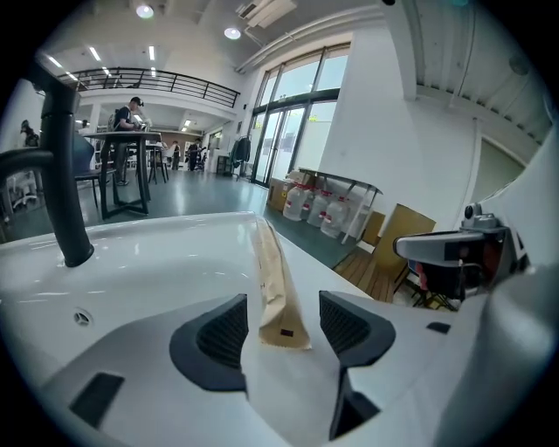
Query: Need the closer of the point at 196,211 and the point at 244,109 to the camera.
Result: The point at 196,211 is in front.
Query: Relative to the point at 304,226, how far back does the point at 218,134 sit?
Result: by 3.04 m
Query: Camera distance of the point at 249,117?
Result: Roughly 3.81 m.
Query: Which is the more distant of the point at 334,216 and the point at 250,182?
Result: I'd go with the point at 250,182.
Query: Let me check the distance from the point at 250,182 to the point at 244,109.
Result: They're about 2.84 m apart.
